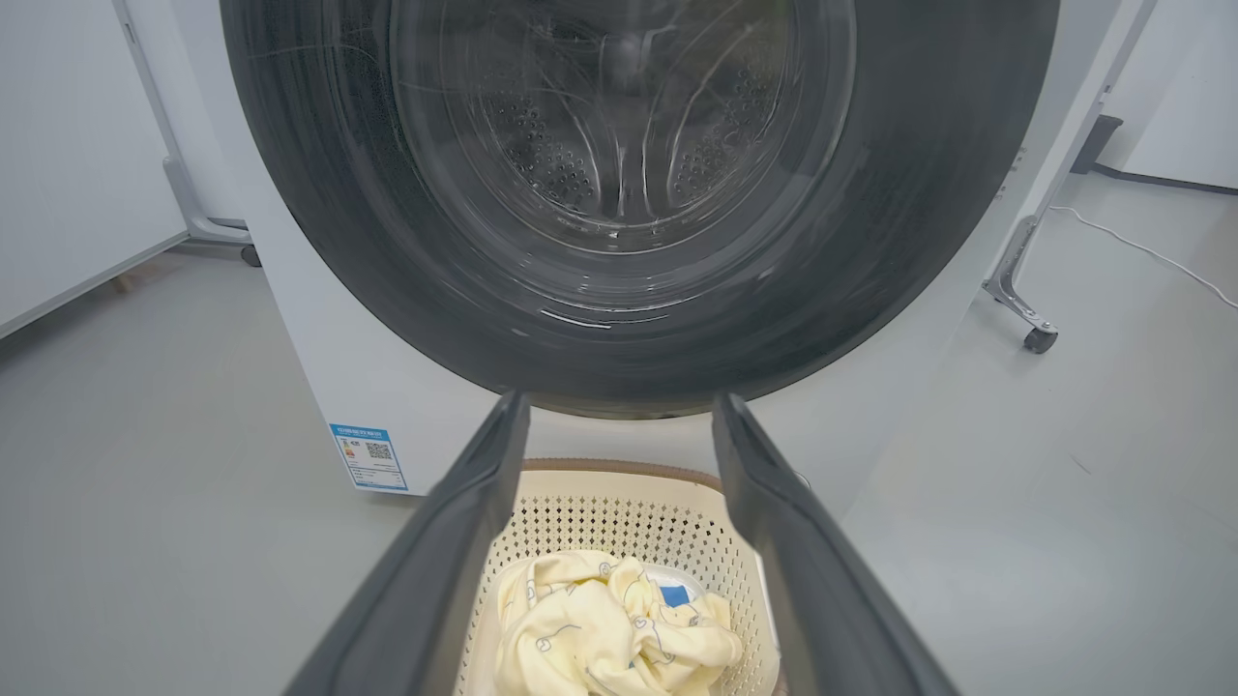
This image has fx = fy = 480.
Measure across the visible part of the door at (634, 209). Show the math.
True size ≈ 46.2 cm
Opposite edges: (288, 209), (986, 209)
Apparent size = 986 - 288 = 698 px
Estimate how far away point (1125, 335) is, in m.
1.037
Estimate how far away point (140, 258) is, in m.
0.971
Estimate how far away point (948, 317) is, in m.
0.379
